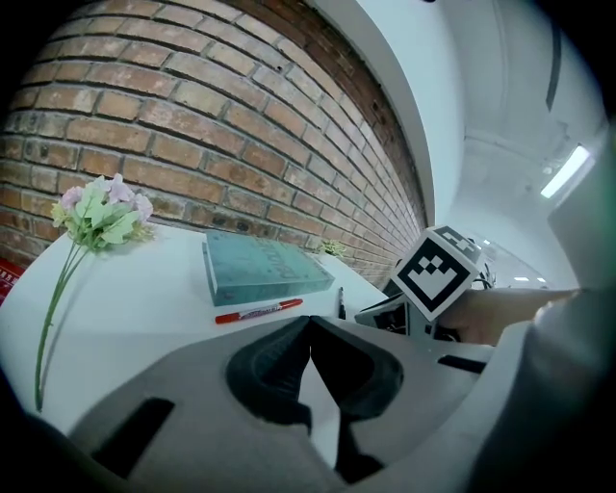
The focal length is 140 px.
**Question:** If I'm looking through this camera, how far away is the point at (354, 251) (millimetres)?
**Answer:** 763 millimetres

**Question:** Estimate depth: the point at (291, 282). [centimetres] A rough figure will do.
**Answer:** 23 centimetres

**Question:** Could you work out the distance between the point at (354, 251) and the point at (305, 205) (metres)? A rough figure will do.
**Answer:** 0.44 metres

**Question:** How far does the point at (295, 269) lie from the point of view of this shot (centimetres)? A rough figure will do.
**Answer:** 28 centimetres

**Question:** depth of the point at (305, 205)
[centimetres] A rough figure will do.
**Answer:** 44 centimetres

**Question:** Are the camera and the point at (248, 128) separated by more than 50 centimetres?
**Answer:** no

